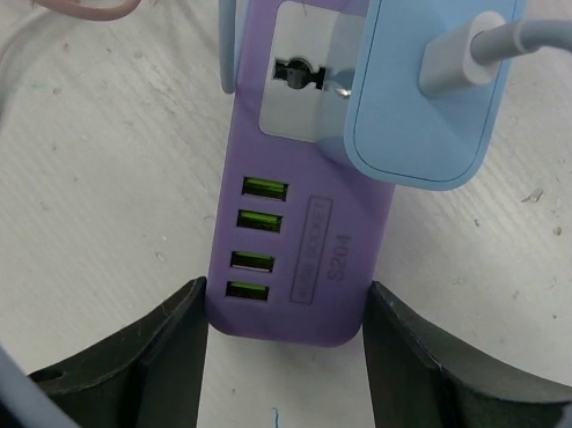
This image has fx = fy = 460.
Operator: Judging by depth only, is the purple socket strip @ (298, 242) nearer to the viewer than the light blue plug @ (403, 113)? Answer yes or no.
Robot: no
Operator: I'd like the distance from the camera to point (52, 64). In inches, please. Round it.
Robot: Point (52, 64) sits 7 in from the camera.
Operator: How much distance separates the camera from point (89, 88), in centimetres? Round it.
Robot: Relative to the camera, point (89, 88) sits at a depth of 17 cm.
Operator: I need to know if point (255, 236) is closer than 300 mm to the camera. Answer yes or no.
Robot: yes
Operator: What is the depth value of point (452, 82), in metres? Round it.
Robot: Seen from the camera, point (452, 82) lies at a depth of 0.07 m.
